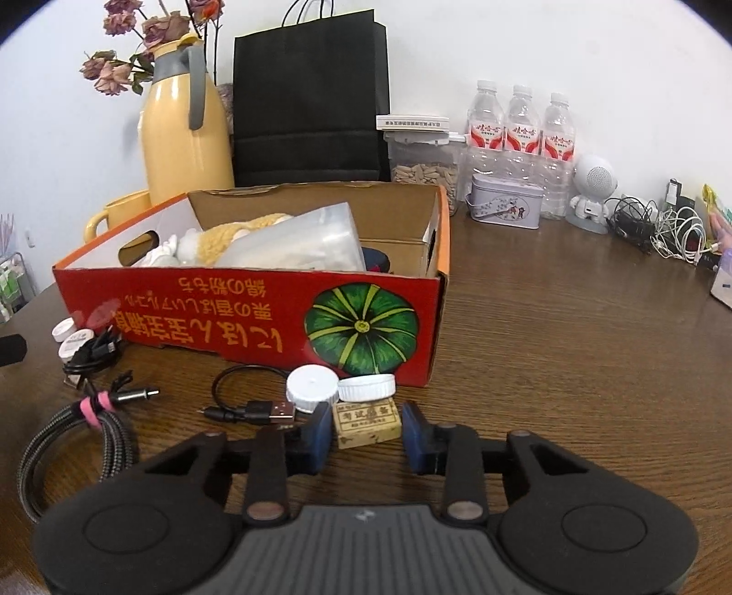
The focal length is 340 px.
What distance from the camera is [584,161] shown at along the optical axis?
0.428 metres

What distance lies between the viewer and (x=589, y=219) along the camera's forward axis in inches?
18.83

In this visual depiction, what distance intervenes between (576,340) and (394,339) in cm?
15.5

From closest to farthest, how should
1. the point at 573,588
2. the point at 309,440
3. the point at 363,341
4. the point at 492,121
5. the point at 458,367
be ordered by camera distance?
the point at 573,588 → the point at 309,440 → the point at 363,341 → the point at 458,367 → the point at 492,121

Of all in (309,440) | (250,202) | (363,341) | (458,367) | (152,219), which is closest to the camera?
(309,440)

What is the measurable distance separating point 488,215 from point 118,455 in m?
0.494

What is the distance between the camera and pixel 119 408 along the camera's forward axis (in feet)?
0.563

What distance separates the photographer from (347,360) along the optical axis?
0.184 metres

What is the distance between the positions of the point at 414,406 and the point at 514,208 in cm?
41.6

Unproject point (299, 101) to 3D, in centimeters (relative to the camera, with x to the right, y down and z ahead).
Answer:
(-10.4, -35.4, 43.4)

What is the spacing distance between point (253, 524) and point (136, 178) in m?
0.959

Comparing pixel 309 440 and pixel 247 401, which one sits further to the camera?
pixel 247 401

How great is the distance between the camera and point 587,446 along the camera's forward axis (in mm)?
148

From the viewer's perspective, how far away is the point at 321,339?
179mm

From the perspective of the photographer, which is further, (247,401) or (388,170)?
(388,170)

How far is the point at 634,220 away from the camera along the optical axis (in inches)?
16.71

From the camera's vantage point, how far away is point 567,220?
49.8 centimetres

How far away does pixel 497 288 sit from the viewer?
28.8cm

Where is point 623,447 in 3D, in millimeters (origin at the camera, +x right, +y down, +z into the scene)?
(144, 65, 142)

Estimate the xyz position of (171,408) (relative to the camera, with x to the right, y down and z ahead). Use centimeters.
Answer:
(-11.6, 4.6, 17.5)

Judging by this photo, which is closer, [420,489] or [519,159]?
[420,489]

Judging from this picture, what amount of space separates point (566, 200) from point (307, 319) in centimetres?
52.7

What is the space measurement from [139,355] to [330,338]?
15.8cm
